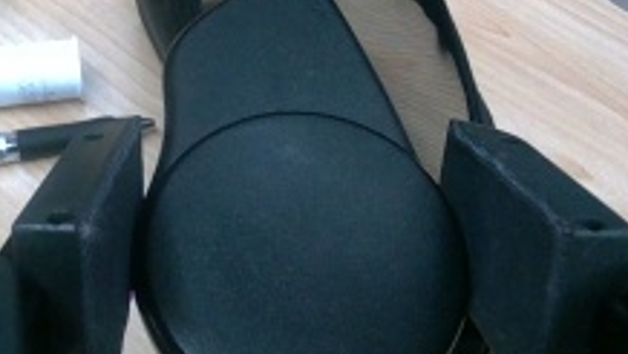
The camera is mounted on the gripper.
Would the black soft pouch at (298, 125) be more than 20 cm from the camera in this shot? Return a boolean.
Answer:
false
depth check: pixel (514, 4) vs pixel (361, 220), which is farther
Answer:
pixel (514, 4)
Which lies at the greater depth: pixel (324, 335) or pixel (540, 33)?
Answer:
pixel (540, 33)
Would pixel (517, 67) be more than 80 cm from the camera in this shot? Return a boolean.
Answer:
false
